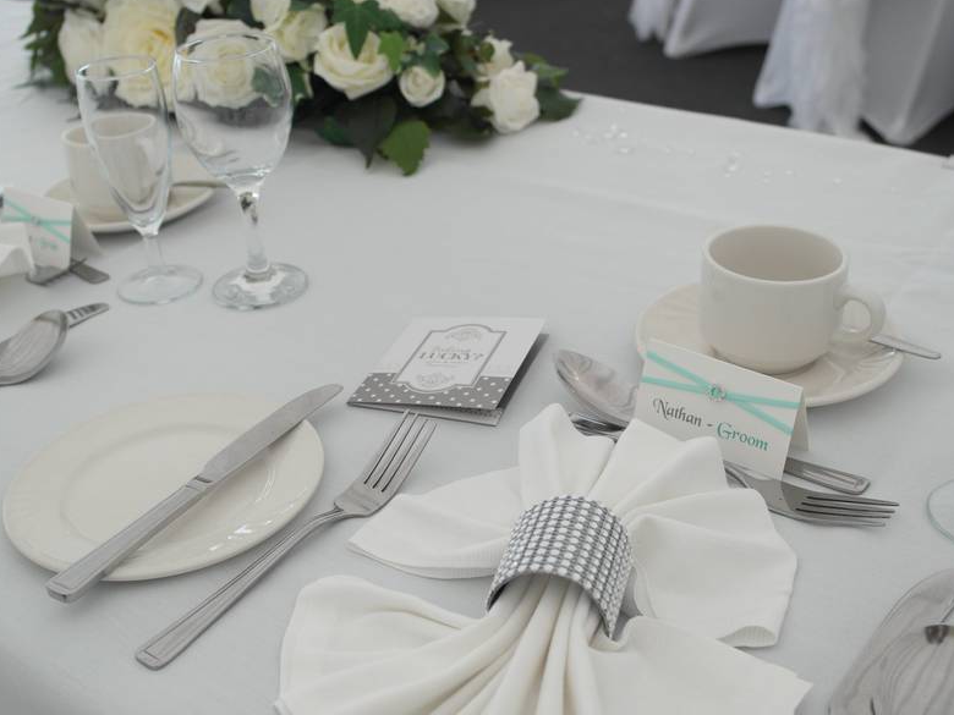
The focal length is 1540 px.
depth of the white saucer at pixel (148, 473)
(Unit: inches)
around 31.8 in
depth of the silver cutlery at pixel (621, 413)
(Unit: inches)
around 32.7 in
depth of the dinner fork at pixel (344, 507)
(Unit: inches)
around 30.7 in
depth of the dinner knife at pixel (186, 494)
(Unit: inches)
around 30.2 in
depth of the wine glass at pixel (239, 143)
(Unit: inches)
around 37.0 in
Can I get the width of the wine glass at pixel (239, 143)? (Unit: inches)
around 2.4 in
